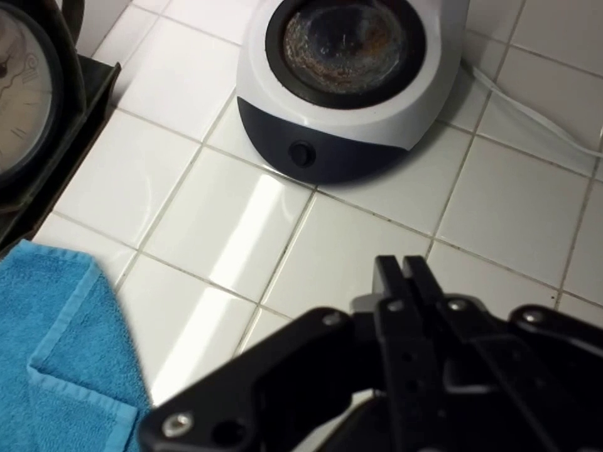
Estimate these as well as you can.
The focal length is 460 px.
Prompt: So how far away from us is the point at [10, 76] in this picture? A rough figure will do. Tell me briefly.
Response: Its depth is about 34 centimetres.

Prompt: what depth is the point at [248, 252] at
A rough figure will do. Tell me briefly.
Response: It's 39 centimetres away.

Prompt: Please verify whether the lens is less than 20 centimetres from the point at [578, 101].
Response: no

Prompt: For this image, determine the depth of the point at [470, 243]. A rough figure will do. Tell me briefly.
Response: Approximately 39 centimetres.

